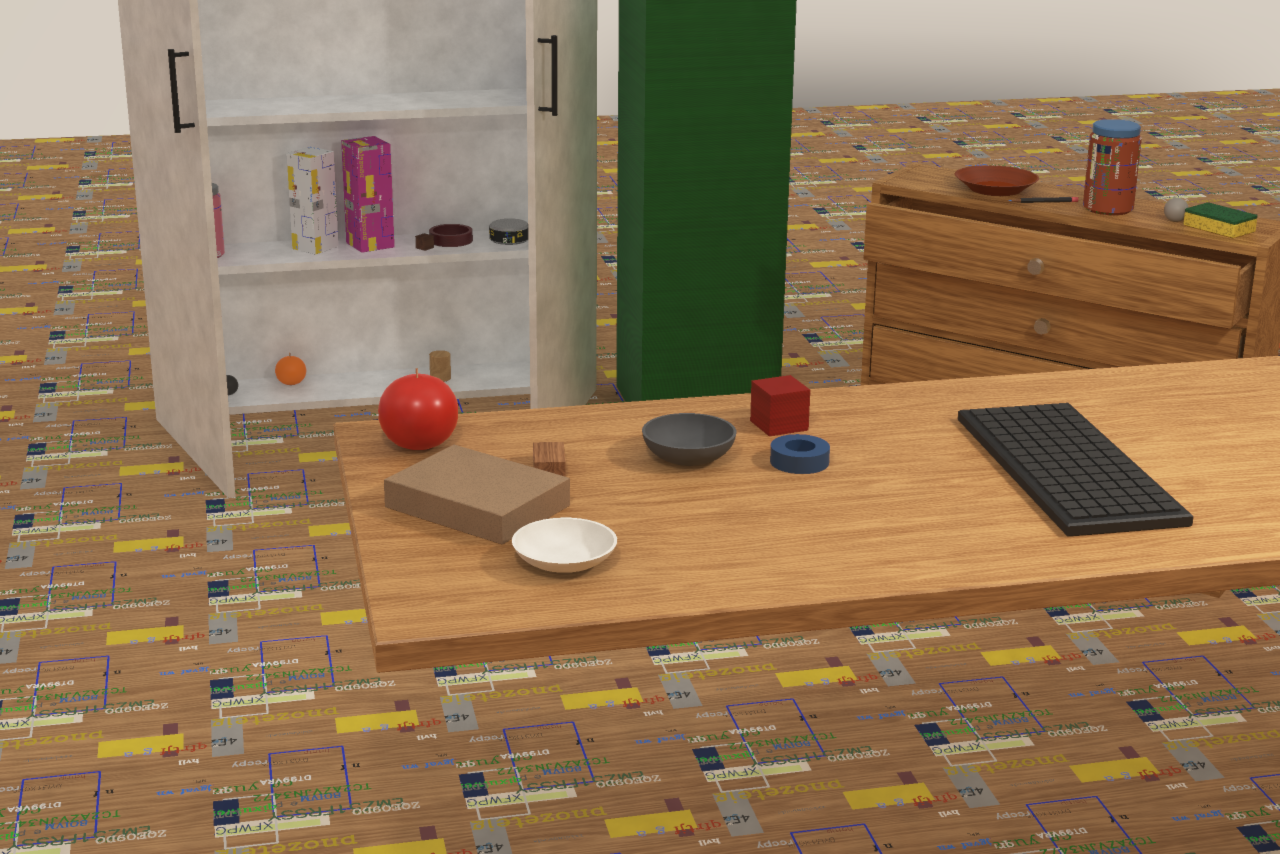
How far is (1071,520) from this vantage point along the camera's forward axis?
1.843 metres

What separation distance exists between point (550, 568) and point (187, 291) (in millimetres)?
2026

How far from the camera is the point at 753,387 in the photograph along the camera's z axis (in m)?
2.086

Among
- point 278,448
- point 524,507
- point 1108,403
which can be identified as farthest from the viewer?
point 278,448

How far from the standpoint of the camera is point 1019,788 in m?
2.715

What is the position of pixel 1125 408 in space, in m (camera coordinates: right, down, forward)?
(0.544, -0.021, 2.153)

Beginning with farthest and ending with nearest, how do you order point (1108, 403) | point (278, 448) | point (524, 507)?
point (278, 448)
point (1108, 403)
point (524, 507)

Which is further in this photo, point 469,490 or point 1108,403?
point 1108,403

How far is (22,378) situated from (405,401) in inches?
96.40

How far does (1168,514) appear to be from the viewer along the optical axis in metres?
1.858

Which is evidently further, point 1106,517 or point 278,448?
point 278,448

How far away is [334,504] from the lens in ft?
11.740

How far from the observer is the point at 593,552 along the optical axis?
1789 mm

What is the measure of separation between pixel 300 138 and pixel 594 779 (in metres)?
1.769

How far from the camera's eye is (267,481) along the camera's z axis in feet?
12.048

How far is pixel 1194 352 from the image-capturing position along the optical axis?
10.291 ft

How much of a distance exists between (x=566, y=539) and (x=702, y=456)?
0.216 metres

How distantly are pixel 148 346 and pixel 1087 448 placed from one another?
2.849m

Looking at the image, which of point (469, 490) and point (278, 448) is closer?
point (469, 490)

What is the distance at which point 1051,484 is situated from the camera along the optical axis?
1.915 m

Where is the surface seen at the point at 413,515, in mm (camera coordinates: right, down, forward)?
(-220, 86, 1868)

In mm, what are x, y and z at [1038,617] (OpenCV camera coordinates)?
(663, 317, 3192)

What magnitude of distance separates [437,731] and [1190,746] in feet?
3.640
